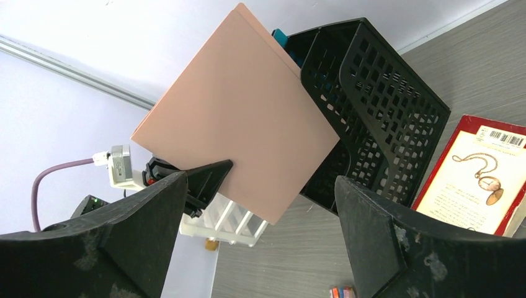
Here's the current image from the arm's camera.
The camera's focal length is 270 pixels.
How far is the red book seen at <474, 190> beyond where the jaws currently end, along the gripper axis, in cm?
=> ~11.7 cm
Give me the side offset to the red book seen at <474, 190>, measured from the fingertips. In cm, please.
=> right: 30.6 cm
